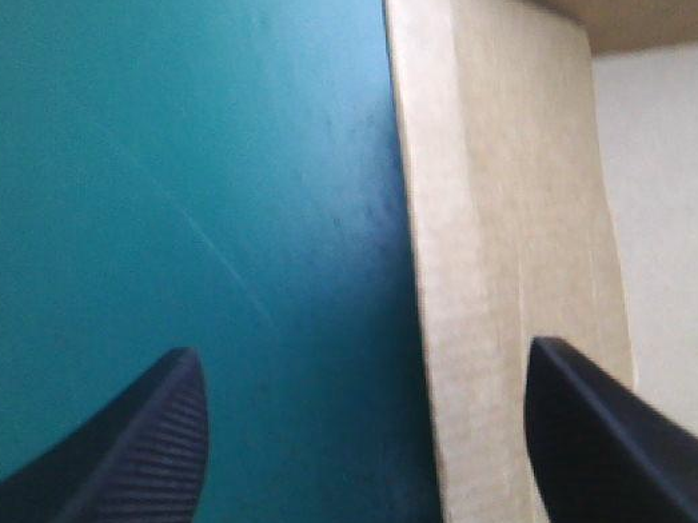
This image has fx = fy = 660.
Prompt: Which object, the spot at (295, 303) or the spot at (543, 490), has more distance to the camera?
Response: spot at (295, 303)

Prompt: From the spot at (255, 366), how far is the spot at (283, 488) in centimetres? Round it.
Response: 5

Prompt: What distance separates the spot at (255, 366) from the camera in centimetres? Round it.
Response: 26

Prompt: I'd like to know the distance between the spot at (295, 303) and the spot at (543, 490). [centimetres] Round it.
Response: 15

